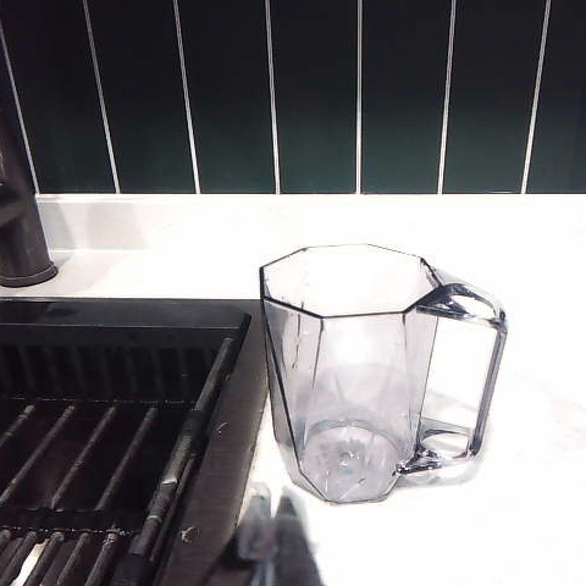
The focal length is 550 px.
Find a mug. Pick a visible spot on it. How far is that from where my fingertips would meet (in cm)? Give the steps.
Where the fingertips would meet: pixel (273, 507), depth ~ 9.6 cm
Mug: pixel (349, 292), depth ~ 27.2 cm
Ahead = object depth - fingertip depth = 27.2 - 9.6 = 17.6 cm
Right of the fingertips ~ 2.1 cm
Down from the fingertips ~ -3.7 cm
Distance = sqrt(ahead**2 + right**2 + down**2) = sqrt(17.6**2 + 2.1**2 + (-3.7)**2) = 18.1 cm
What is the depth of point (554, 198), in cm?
51.7
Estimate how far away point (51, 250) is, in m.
0.553
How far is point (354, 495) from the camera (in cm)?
25.7
